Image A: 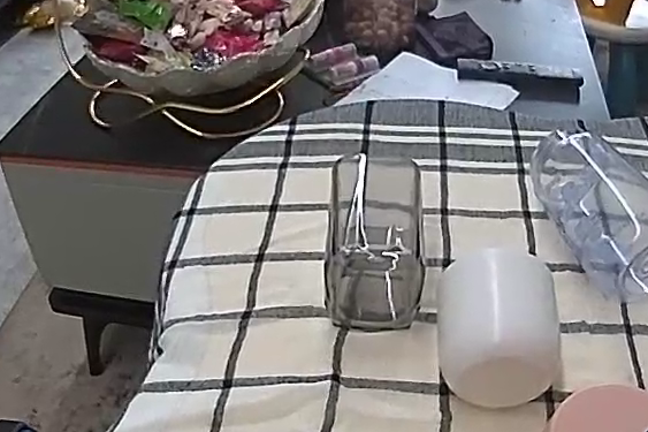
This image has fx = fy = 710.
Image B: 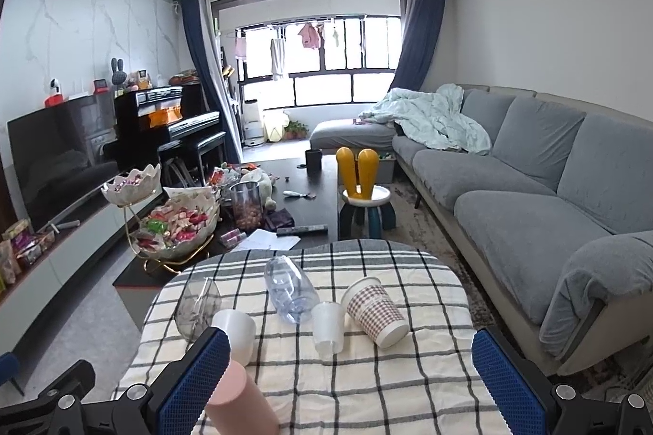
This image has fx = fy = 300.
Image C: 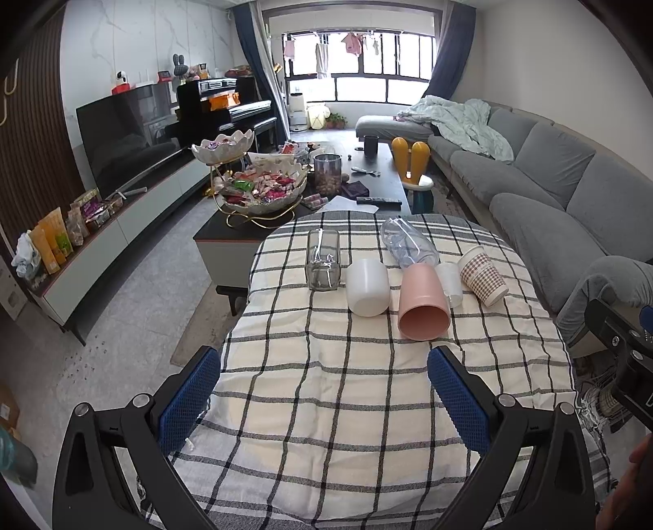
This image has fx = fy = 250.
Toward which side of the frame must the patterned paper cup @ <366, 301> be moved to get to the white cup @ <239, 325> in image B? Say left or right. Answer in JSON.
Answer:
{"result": "left"}
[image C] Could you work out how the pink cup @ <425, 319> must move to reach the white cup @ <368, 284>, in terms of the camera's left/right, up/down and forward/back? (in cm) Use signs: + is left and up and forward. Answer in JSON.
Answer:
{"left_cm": 8, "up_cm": 5, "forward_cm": 1}
